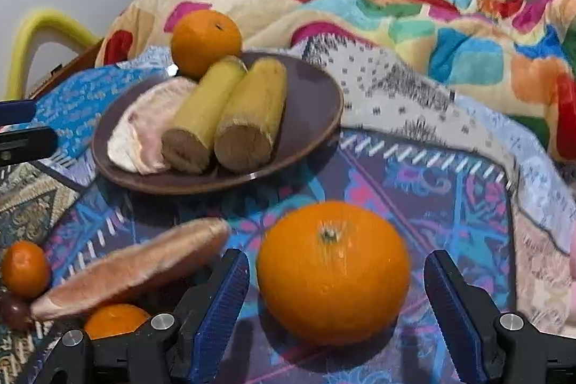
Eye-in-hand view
Which one is more distant from the lens: the dark brown plate or the pomelo wedge? the dark brown plate
Confirm or deny: the large orange is wider than 1 inch. yes
Checking: how far is the large orange from my camera right now? Roughly is fine. ~4 inches
